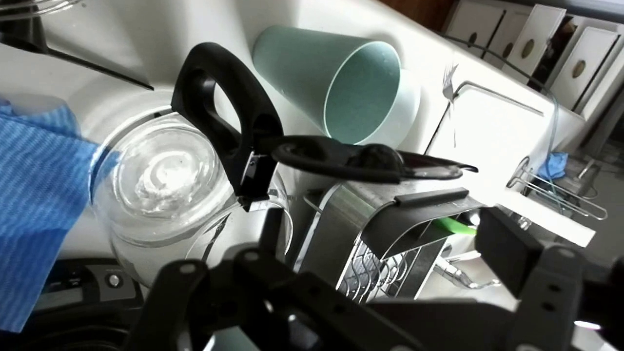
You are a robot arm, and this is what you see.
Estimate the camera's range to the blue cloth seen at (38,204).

29 cm

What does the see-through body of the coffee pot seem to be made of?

It seems to be made of clear glass.

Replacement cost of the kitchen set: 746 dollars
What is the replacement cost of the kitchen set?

746 dollars

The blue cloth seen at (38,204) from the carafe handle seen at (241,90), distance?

20 cm

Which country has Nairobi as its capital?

Kenya

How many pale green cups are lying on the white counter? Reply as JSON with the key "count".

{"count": 1}

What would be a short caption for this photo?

Gripper near a carafe on a kitchen counter

